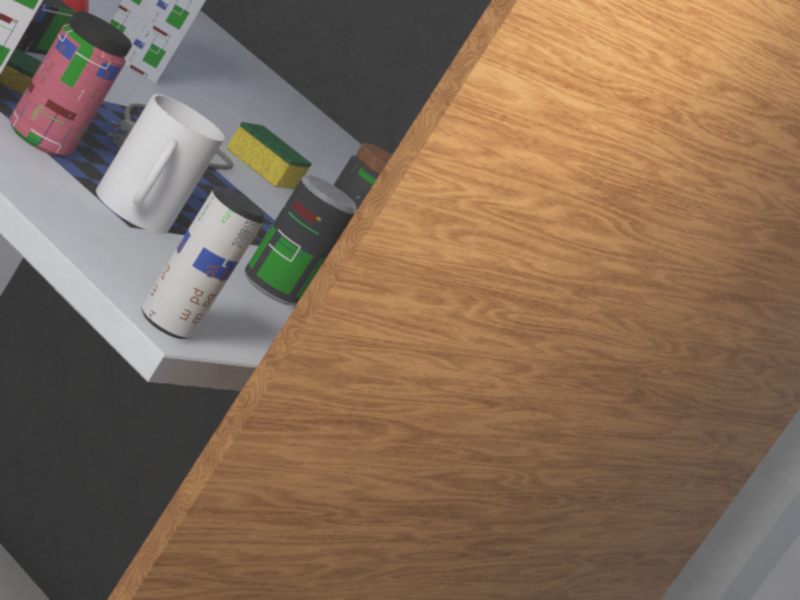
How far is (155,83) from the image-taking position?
2.546 metres

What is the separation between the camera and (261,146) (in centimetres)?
244.5

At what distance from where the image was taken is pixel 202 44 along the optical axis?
2927 mm

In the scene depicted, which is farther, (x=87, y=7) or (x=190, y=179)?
(x=87, y=7)

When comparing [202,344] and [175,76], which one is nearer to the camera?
[202,344]

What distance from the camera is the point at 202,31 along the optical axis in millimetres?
3009

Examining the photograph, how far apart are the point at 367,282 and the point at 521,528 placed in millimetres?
616

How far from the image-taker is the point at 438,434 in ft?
6.255

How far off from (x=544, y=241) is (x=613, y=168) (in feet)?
0.304

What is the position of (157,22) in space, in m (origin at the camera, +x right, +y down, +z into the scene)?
(-0.307, -0.352, 2.523)

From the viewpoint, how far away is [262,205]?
2331mm

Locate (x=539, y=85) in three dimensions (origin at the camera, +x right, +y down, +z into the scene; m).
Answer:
(0.115, -0.178, 1.648)

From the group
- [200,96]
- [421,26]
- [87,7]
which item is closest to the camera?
[87,7]

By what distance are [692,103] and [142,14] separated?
2.994 feet

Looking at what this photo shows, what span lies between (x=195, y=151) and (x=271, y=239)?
0.408ft

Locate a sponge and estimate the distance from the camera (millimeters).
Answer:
[268, 155], 2441 millimeters

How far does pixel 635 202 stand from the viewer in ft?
6.221

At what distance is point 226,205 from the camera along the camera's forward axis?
172.8cm
